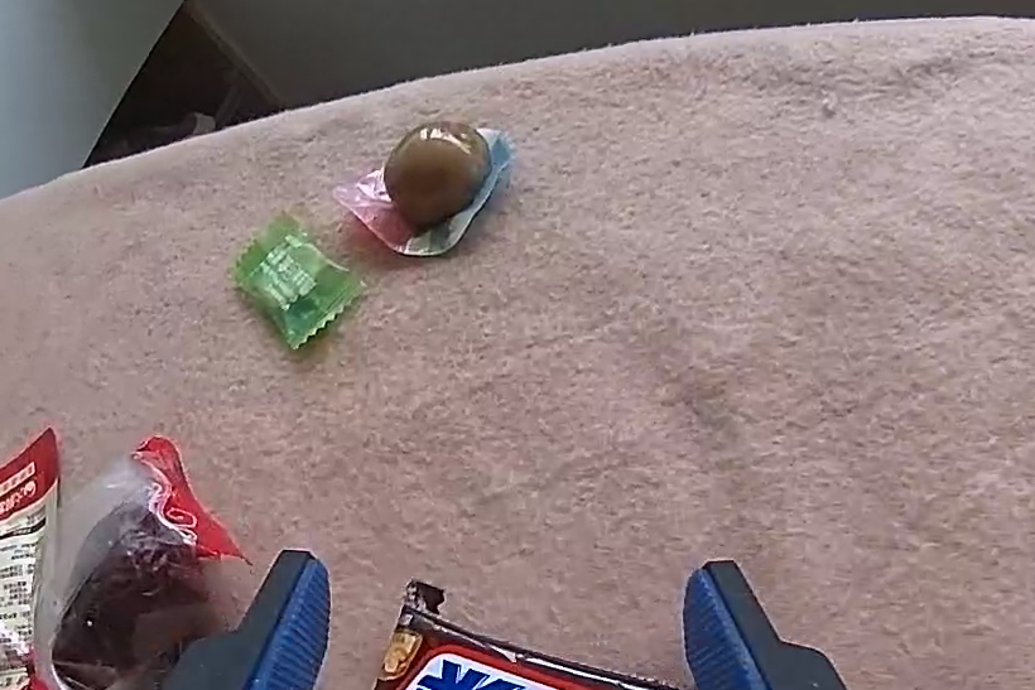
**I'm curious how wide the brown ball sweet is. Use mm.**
About 28 millimeters.

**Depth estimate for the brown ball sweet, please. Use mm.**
The camera is 182 millimeters from the brown ball sweet.

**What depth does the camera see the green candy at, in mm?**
I'd say 202 millimeters.

